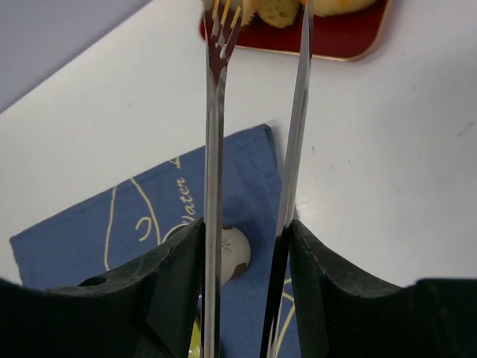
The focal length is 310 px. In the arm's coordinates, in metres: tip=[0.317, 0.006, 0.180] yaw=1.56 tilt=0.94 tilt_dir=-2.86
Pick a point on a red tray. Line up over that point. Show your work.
Red tray: at (345, 37)
Spot straight below the gripper: (318, 207)
Error right in the picture ≈ 0.027 m
Error up in the picture ≈ 0.159 m
Picture right, in the arm's axes = (cos(yaw), sin(yaw)) = (cos(1.56), sin(1.56)) = (0.011, 1.000)
Picture up, in the arm's axes = (-sin(yaw), cos(yaw)) = (-1.000, 0.011)
Move = error right · picture right + error up · picture up = 0.027 · (0.011, 1.000) + 0.159 · (-1.000, 0.011) = (-0.159, 0.029) m
New position = tip + move = (0.317, 0.006) + (-0.159, 0.029) = (0.158, 0.035) m
Length of the move = √((-0.159)² + 0.029²) = 0.162 m
Lined up before moving (within 0.02 m)? 0.162 ≥ 0.02, so no
